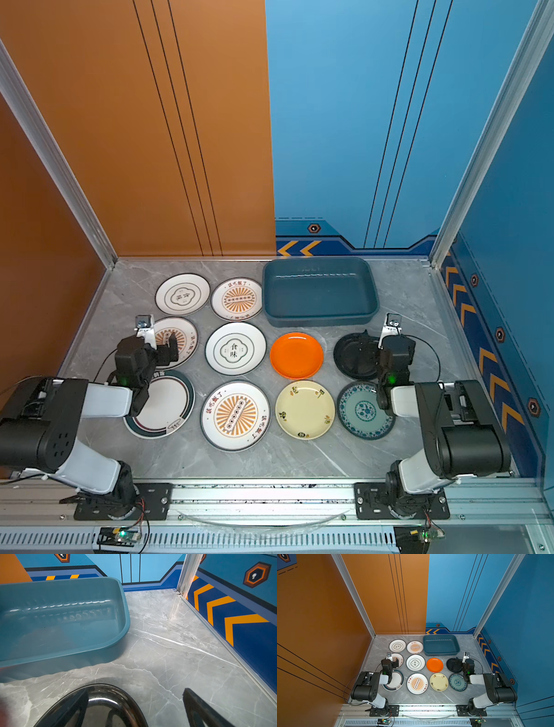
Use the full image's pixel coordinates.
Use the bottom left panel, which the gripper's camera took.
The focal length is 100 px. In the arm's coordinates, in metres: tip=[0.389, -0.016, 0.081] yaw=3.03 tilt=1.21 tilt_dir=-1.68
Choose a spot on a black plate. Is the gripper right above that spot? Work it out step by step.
Black plate: at (97, 703)
Spot straight below the gripper: (134, 704)
Offset right in the image ≈ -0.054 m
Offset up in the image ≈ 0.002 m
Image right, in the arm's axes = (cos(yaw), sin(yaw)) = (cos(3.03), sin(3.03)) = (-0.994, 0.111)
Image up, in the arm's axes = (-sin(yaw), cos(yaw)) = (-0.111, -0.994)
Move = offset right · image right + offset up · image up = -0.054 · (-0.994, 0.111) + 0.002 · (-0.111, -0.994) = (0.053, -0.008) m
New position = tip + move = (0.389, -0.016) + (0.053, -0.008) = (0.442, -0.024) m
Length of the move = √(0.053² + (-0.008)²) = 0.054 m
Lined up (within 0.02 m)? 0.054 ≥ 0.02, so no
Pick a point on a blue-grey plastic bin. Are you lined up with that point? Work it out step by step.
Blue-grey plastic bin: at (59, 617)
Spot straight below the gripper: (134, 704)
Offset right in the image ≈ -0.208 m
Offset up in the image ≈ 0.196 m
Image right, in the arm's axes = (cos(yaw), sin(yaw)) = (cos(3.03), sin(3.03)) = (-0.994, 0.111)
Image up, in the arm's axes = (-sin(yaw), cos(yaw)) = (-0.111, -0.994)
Move = offset right · image right + offset up · image up = -0.208 · (-0.994, 0.111) + 0.196 · (-0.111, -0.994) = (0.185, -0.218) m
New position = tip + move = (0.389, -0.016) + (0.185, -0.218) = (0.574, -0.234) m
Length of the move = √(0.185² + (-0.218)²) = 0.286 m
Lined up (within 0.02 m)? 0.286 ≥ 0.02, so no
